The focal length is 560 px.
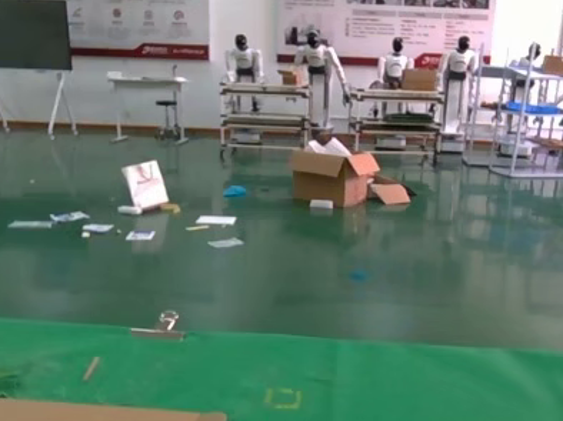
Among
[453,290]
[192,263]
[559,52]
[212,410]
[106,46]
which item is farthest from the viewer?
[106,46]

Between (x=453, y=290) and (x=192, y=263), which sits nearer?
(x=453, y=290)

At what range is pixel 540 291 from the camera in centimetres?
313.0

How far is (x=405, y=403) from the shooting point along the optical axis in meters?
0.610

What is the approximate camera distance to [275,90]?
656.7 centimetres

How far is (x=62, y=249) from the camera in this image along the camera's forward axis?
3534 mm

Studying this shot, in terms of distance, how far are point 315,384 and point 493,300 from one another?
2.625m

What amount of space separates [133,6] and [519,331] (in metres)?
5.928

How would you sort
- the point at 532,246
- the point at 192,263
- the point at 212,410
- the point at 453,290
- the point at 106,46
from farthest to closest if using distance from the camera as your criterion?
the point at 106,46
the point at 532,246
the point at 192,263
the point at 453,290
the point at 212,410

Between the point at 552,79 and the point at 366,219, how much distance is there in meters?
3.119

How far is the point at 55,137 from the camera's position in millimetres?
7026

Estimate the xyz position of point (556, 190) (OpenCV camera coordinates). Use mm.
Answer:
(2902, -218, 5667)

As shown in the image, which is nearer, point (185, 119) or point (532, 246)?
point (532, 246)

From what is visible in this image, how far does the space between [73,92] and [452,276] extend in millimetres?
5594

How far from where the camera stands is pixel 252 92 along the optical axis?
6612 millimetres

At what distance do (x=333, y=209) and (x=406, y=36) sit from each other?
327.9 cm

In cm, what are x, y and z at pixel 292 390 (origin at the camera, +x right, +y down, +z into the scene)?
(1.3, 20.9, 64.0)

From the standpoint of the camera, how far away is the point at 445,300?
9.750 ft

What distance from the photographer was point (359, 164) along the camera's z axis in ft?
13.963

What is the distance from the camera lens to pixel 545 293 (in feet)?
10.205

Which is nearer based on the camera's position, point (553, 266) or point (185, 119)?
point (553, 266)

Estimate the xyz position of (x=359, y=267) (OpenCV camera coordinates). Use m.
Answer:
(0.479, 0.351, 3.396)

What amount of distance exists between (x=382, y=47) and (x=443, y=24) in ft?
2.538
